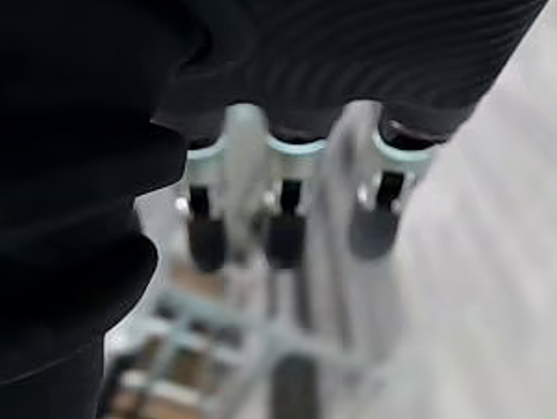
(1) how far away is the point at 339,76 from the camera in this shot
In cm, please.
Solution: 9.3
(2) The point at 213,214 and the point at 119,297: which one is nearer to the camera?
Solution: point at 119,297
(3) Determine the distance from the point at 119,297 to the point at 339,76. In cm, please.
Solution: 5.0
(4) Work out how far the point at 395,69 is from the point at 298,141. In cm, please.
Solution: 4.1
